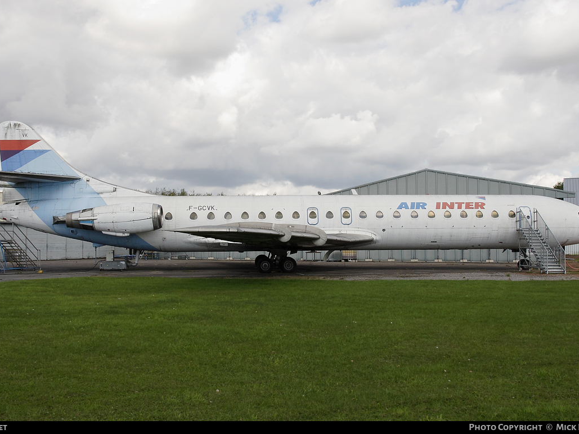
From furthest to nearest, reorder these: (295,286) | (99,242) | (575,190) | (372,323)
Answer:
(575,190) → (99,242) → (295,286) → (372,323)

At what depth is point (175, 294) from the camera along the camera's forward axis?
1316cm

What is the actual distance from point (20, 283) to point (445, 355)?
15319 mm

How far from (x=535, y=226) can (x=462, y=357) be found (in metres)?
17.5

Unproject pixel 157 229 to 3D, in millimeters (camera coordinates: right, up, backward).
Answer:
(-6101, -591, -20737)

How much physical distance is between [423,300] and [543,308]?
2644 millimetres

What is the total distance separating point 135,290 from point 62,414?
989 cm

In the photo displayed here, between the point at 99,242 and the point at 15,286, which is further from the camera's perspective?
the point at 99,242

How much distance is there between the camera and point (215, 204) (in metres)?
21.3

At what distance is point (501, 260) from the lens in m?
31.0

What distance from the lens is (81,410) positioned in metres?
4.65

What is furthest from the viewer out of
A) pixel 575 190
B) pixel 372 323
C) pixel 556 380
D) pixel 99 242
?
pixel 575 190

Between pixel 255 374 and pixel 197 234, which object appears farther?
pixel 197 234

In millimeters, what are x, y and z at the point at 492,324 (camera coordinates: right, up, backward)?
(3876, -2055, -8785)

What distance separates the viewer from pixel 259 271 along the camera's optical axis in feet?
70.9

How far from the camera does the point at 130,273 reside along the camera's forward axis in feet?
70.7

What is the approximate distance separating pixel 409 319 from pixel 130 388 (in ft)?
19.4

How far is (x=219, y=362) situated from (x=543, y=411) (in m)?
3.93

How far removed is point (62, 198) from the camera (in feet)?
68.4

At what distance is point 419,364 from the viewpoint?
248 inches

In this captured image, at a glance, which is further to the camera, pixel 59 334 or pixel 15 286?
pixel 15 286

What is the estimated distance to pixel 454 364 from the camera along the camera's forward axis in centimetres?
626

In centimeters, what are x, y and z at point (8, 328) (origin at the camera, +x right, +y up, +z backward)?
(-536, -212, -846)
